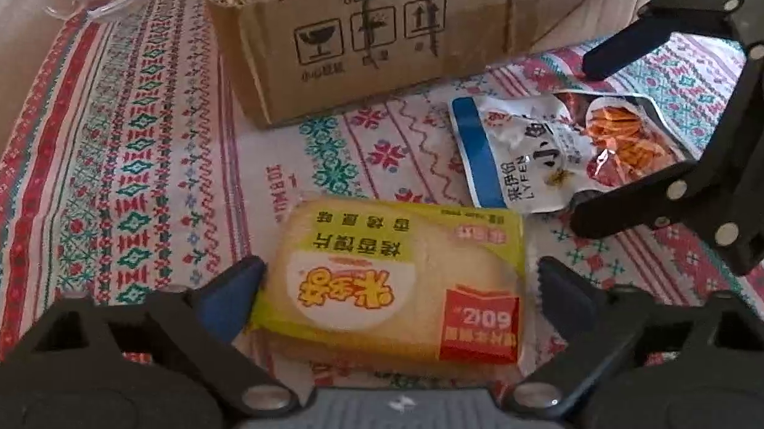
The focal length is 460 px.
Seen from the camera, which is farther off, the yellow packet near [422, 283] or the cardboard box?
cardboard box

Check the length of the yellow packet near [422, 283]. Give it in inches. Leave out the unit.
3.0

